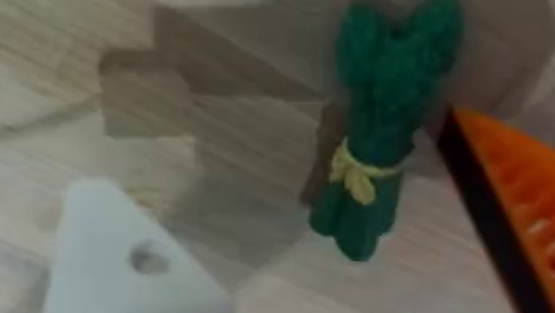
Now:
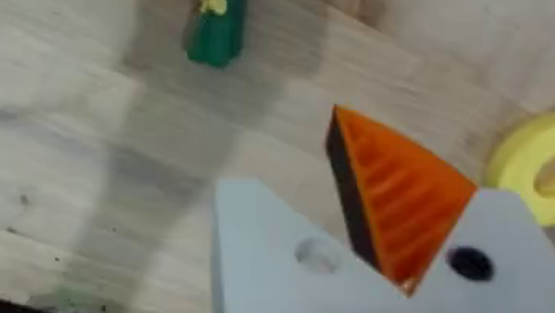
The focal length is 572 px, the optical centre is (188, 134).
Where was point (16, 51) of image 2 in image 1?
out of view
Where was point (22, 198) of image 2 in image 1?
out of view
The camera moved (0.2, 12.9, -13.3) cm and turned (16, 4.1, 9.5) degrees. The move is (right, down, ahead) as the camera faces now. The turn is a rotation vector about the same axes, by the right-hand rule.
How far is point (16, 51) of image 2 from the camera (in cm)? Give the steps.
In image 1: out of view, so can't triangulate
Depth by eye ≈ 32.5 cm
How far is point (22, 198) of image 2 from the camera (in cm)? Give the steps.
In image 1: out of view, so can't triangulate
Depth by eye ≈ 36.3 cm
